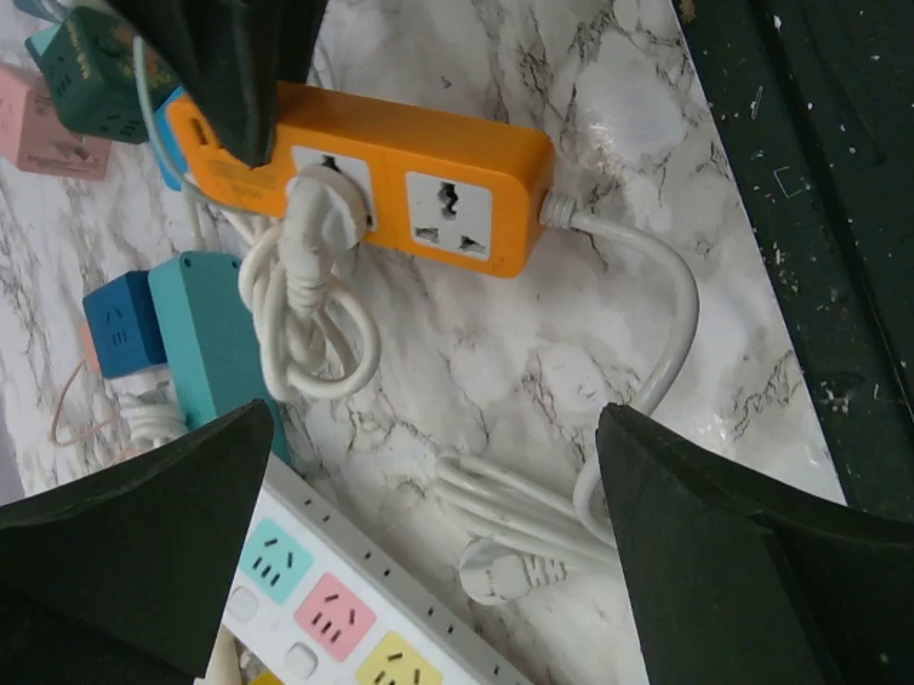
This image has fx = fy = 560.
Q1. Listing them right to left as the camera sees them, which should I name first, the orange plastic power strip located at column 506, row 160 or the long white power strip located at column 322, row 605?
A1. the orange plastic power strip

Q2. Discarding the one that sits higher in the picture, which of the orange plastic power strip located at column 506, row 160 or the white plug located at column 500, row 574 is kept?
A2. the white plug

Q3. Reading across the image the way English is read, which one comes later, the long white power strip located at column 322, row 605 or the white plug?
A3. the white plug

